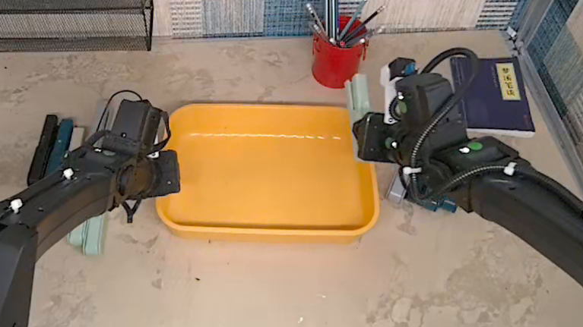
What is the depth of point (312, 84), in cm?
115.9
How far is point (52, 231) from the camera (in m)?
0.558
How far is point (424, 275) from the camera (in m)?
0.909
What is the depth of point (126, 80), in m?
1.169
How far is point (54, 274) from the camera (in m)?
0.914
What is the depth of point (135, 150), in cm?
74.7
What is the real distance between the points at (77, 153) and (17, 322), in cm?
23.2
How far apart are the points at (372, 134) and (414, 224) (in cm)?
25.9
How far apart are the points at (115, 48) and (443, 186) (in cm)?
78.5
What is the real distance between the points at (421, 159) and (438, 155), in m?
0.023
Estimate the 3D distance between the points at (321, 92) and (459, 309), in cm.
46.0
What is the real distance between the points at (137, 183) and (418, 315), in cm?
47.4
